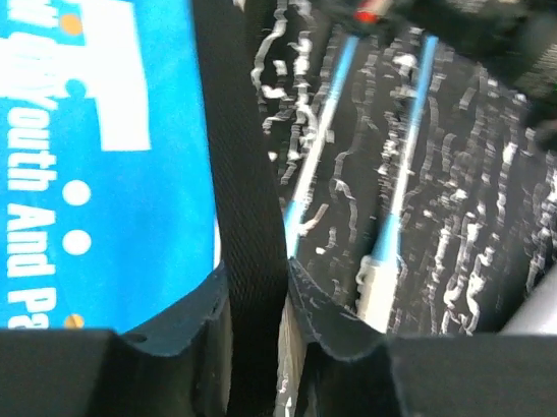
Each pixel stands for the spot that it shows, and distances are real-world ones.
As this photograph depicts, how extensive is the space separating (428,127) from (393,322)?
0.638 ft

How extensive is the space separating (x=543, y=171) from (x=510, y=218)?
9.0 centimetres

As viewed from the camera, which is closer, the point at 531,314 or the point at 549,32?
the point at 549,32

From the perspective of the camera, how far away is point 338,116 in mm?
336

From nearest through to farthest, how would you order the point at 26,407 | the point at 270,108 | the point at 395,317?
the point at 26,407 < the point at 270,108 < the point at 395,317

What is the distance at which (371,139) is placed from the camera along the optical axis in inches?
14.05

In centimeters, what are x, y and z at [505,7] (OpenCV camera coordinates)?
(11.8, -10.4, 20.9)

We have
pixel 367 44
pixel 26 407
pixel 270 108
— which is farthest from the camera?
pixel 367 44

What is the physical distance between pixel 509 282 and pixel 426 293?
6.09 inches

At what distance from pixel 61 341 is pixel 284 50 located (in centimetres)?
30.1

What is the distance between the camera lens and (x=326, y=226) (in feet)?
1.104

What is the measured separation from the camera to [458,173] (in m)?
0.425

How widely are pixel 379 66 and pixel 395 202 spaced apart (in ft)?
0.409

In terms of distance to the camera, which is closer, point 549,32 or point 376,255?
point 549,32

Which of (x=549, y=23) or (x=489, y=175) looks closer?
(x=549, y=23)

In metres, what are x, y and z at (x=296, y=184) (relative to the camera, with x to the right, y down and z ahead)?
(0.014, -0.019, 0.318)

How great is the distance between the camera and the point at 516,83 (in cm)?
22.9

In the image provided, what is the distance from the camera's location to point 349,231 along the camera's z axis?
351 millimetres

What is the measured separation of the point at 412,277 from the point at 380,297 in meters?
0.069

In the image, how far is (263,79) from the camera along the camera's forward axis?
0.297 m

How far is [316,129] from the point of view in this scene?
0.325 m

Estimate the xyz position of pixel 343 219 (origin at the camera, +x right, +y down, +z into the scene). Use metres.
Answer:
(0.056, 0.009, 0.346)

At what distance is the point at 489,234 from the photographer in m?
0.462
